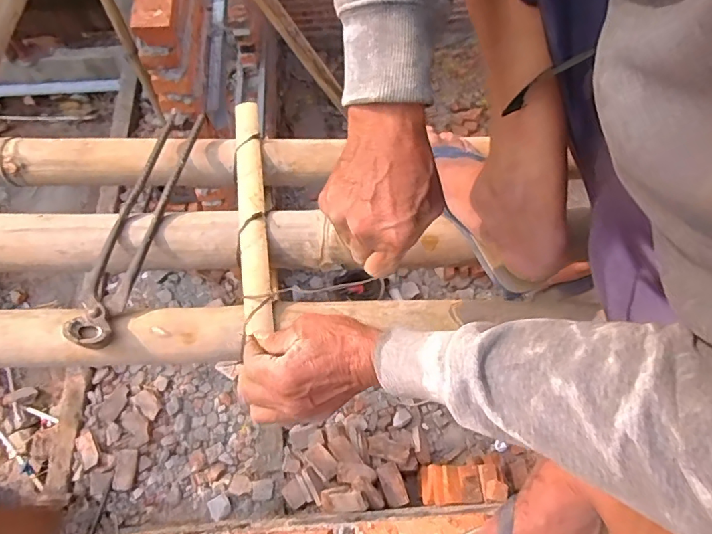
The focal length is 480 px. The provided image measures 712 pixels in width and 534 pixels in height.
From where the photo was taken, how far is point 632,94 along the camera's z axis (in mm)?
276

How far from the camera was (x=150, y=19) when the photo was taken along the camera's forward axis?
1004mm

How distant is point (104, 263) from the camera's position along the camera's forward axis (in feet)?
1.685

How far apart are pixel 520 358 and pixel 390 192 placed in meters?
0.151

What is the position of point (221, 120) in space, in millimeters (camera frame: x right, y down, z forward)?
(-389, -425, 1372)

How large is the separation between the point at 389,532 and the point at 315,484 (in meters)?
2.270

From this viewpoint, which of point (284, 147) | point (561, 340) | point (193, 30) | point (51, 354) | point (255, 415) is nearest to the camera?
point (561, 340)

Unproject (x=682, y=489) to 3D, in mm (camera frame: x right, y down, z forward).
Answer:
(176, 120, 268)

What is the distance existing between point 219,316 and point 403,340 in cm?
22.7

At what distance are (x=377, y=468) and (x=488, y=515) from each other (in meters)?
2.221

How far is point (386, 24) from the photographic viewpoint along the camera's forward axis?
34.0 centimetres

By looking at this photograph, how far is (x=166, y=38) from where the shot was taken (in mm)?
1047

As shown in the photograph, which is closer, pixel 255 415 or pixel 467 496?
pixel 255 415

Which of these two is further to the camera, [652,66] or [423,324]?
[423,324]

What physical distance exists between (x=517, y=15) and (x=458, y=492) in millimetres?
2579

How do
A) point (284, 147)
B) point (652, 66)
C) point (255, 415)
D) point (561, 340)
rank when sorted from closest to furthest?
point (652, 66) → point (561, 340) → point (255, 415) → point (284, 147)

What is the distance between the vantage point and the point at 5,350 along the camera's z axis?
19.16 inches

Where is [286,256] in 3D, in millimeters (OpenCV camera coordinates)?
(-83, -12, 560)

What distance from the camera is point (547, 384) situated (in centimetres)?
32.1

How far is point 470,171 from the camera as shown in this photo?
53.2cm

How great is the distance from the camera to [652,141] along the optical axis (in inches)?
9.84

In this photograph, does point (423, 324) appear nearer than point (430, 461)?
Yes

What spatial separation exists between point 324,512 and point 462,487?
0.735 m
